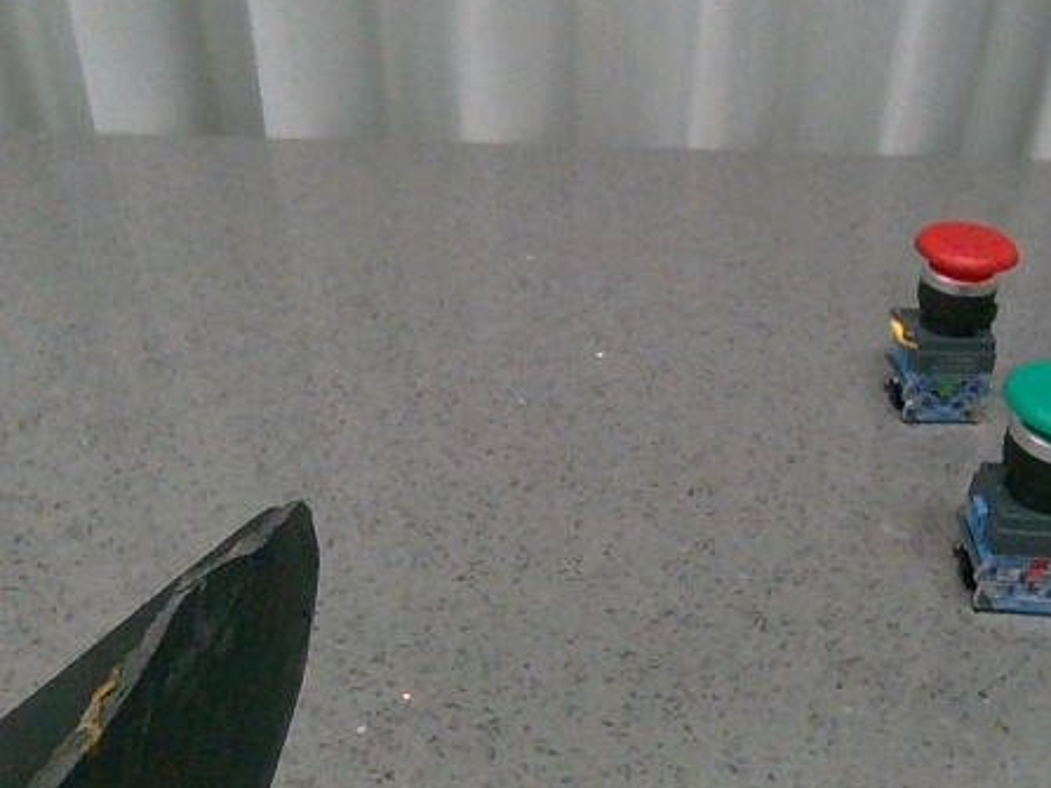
- What width must the gripper clear to close on the red button near [965, 252]?
- around 35 mm
